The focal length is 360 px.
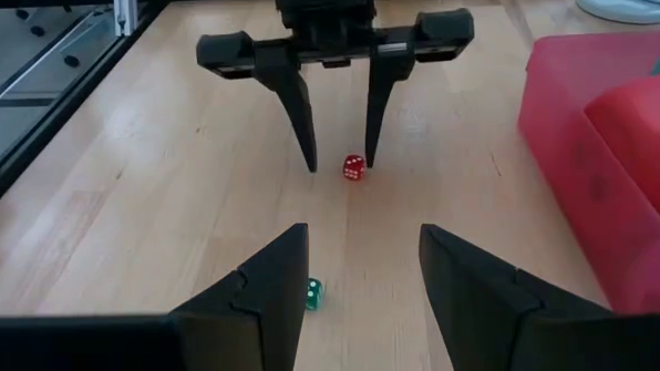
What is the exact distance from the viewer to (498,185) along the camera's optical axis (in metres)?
0.261

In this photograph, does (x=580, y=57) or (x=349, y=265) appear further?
(x=580, y=57)

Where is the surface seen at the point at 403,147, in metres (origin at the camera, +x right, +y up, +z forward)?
(0.060, 0.031, 0.294)

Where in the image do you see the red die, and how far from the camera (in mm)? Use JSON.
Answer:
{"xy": [353, 168], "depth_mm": 273}

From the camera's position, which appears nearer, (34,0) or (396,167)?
(396,167)

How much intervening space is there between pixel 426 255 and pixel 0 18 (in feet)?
12.331

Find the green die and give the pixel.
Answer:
(312, 295)

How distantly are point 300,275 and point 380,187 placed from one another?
0.610 ft

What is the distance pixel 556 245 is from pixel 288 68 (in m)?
0.204

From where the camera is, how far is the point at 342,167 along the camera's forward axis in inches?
11.20

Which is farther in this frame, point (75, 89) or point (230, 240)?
point (75, 89)

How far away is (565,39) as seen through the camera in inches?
10.18

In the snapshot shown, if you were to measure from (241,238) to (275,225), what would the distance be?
0.95 inches

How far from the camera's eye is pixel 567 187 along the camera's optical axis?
0.233m

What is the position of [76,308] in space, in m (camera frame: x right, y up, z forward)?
(-0.156, -0.076, 0.224)

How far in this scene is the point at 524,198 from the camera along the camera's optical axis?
251mm

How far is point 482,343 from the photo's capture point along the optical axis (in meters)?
0.072

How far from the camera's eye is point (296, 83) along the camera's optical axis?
0.234 meters

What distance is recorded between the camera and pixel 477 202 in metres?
0.253
